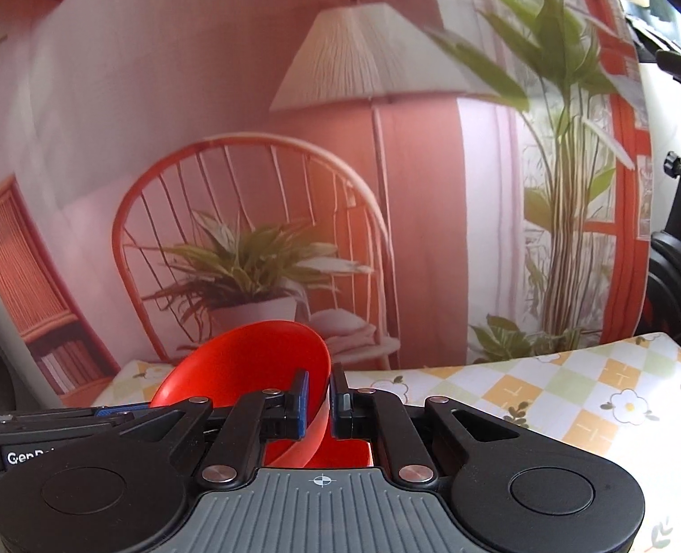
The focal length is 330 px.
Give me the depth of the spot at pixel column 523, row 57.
Around 33.3 cm.
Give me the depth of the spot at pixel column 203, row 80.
Around 33.1 cm.
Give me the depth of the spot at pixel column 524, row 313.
Around 49.5 cm.
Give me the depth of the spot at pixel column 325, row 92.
Around 35.3 cm.
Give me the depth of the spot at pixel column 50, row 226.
Around 38.8 cm.
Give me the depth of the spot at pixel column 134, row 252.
Around 43.2 cm.
